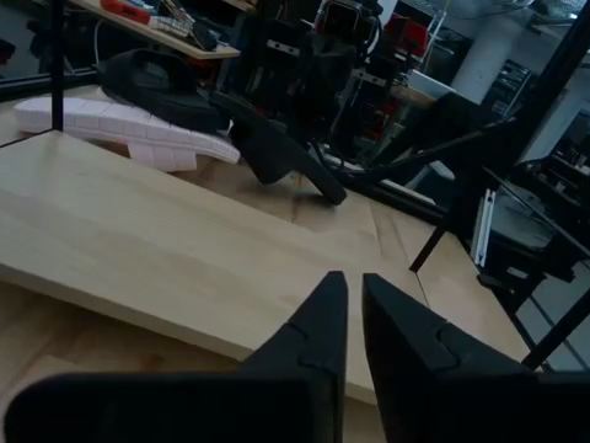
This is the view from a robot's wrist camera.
The picture puts the spot at 548,46 at a depth of 3997 mm.
distance from the spot at 21,297 to the spot at 262,286 is roughly 163 mm
distance from the spot at 300,155 to the spot at 446,102 is roughly 1908 mm
Of the spot at 262,286 and the spot at 300,155, the camera is closer to the spot at 262,286.
The camera's distance to the spot at 446,102 comes out to 2170 mm.
